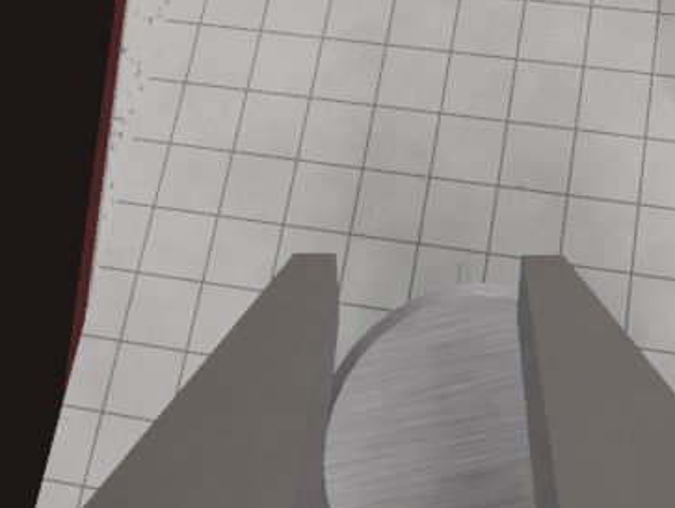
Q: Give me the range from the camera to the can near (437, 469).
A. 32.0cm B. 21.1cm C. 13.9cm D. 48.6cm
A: B. 21.1cm
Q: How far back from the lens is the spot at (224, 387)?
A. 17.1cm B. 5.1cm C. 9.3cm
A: C. 9.3cm
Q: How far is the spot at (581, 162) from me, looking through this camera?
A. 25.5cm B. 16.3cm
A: A. 25.5cm
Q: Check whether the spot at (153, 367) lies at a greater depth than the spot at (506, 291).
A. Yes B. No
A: A. Yes
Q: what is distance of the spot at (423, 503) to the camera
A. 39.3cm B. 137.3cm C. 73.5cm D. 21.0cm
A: D. 21.0cm
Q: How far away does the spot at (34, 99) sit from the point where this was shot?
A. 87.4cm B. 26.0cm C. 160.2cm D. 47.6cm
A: A. 87.4cm
